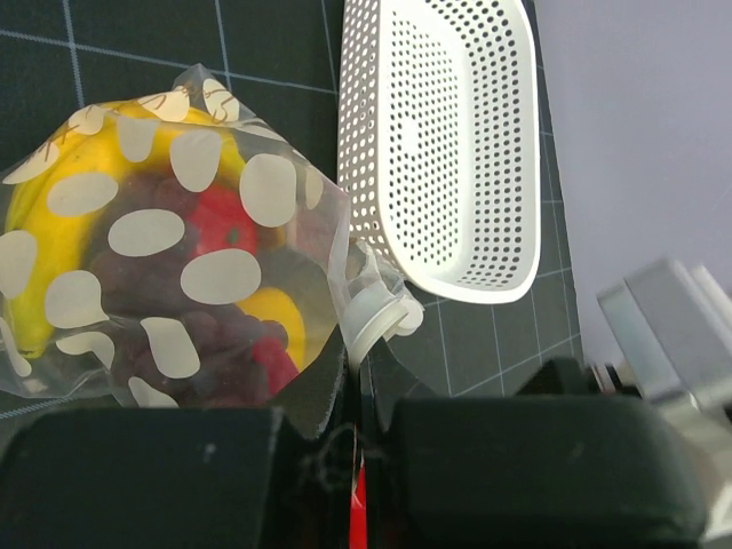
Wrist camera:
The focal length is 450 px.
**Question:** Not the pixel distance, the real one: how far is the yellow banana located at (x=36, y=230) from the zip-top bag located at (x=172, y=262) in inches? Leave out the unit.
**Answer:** 2.6

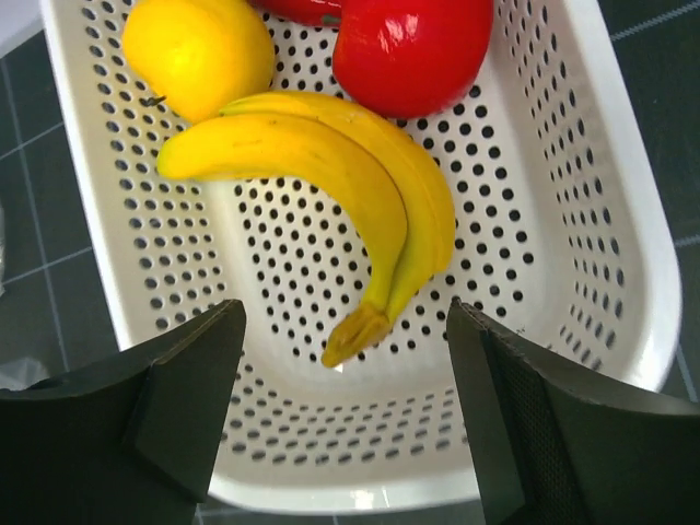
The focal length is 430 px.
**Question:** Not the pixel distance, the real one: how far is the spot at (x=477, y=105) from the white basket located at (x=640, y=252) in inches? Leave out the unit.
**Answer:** 5.0

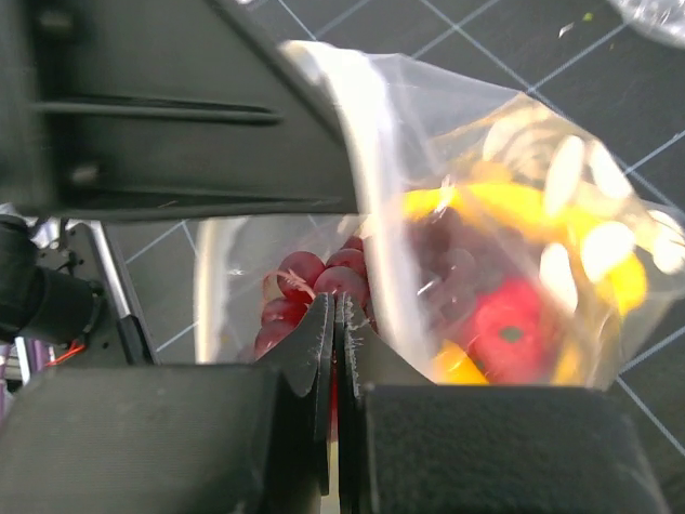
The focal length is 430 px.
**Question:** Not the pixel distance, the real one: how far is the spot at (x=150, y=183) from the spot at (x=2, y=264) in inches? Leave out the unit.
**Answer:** 11.4

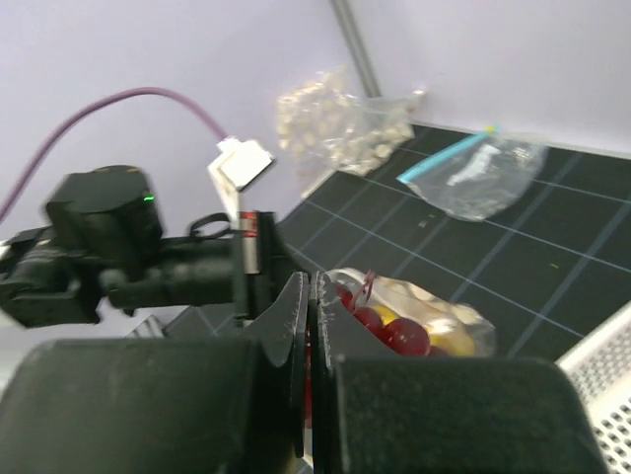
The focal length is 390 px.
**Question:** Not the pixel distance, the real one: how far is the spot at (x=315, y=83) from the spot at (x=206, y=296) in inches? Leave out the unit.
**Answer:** 25.2

